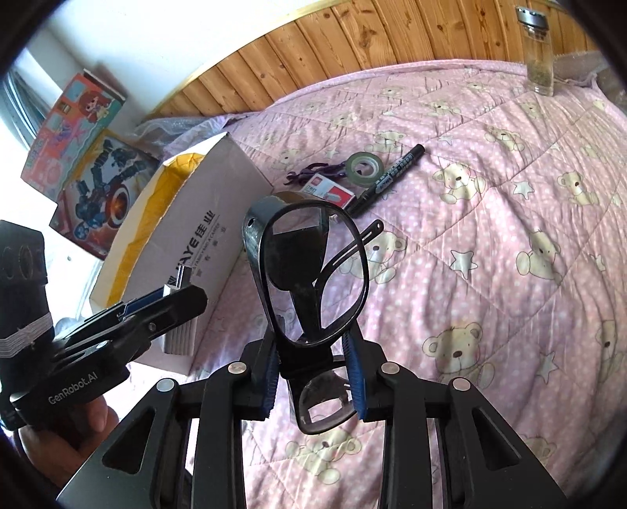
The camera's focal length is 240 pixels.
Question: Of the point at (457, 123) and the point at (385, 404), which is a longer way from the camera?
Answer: The point at (457, 123).

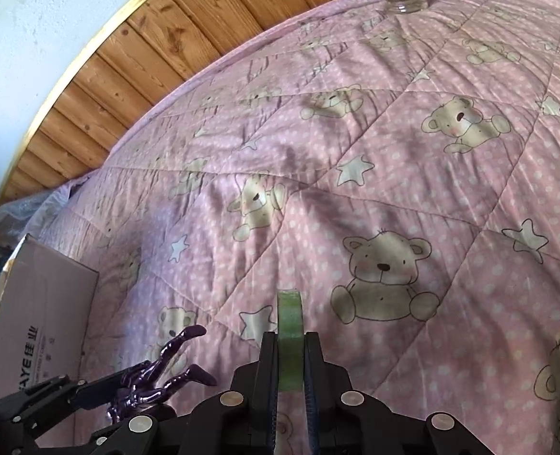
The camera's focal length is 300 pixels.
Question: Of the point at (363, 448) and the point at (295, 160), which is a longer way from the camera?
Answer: The point at (295, 160).

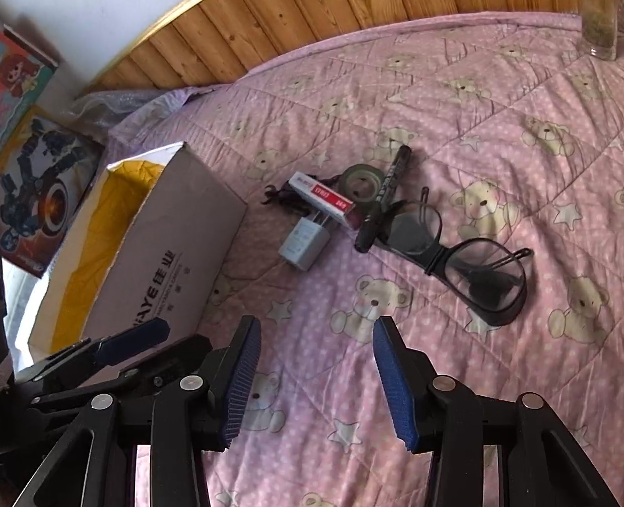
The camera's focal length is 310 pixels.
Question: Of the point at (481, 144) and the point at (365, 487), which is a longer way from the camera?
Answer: The point at (481, 144).

